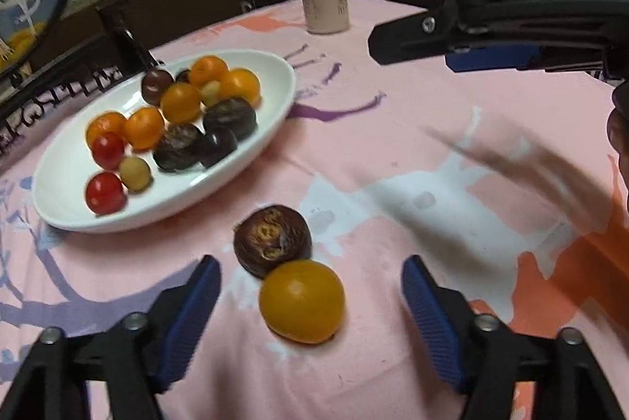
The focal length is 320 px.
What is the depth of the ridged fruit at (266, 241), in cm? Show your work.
Actual size ≈ 4.0 cm
Edges: (236, 256), (306, 223)
Size in pixels = √((306 - 236)² + (256 - 223)²) = 77 px
Distance from the camera = focal length × actual size / size in pixels = 320 × 4.0 / 77 = 16.6 cm
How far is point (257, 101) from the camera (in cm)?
26.4
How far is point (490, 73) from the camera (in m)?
0.284
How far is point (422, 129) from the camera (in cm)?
23.1
